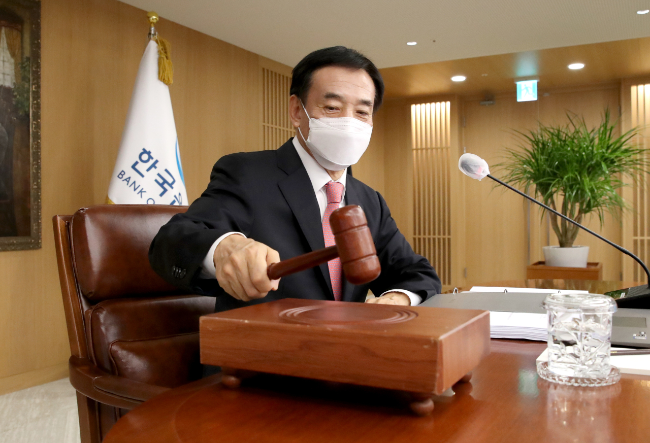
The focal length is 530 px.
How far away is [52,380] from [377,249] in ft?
10.3

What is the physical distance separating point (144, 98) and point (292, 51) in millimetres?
2092

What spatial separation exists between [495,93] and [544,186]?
3.39 metres

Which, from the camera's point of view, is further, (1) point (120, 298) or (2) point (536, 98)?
(2) point (536, 98)

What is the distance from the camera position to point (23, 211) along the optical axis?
3.50 m

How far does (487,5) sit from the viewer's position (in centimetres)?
413

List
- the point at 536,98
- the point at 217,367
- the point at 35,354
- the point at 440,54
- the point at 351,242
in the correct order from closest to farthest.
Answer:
1. the point at 351,242
2. the point at 217,367
3. the point at 35,354
4. the point at 440,54
5. the point at 536,98

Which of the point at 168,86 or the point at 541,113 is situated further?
the point at 541,113

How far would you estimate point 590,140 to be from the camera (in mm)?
4242

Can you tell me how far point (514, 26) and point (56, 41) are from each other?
3669 millimetres

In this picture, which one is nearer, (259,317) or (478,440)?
(478,440)

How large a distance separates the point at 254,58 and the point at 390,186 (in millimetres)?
3368

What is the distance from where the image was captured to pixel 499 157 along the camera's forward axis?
7.39m

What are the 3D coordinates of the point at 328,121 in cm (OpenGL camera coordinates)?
(1, 28, -149)

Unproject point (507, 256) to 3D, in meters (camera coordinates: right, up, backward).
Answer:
(2.55, -0.49, -7.39)

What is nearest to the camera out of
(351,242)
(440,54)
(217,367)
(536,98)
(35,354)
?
(351,242)

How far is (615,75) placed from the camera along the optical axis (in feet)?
21.3

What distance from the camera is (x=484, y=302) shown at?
136cm

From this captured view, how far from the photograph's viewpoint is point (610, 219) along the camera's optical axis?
6.84 meters

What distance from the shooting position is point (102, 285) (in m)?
1.35

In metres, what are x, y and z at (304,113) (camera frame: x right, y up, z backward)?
(-0.06, 0.32, -1.57)

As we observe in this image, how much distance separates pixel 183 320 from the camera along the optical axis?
4.73ft

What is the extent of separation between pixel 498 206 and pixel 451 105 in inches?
62.0
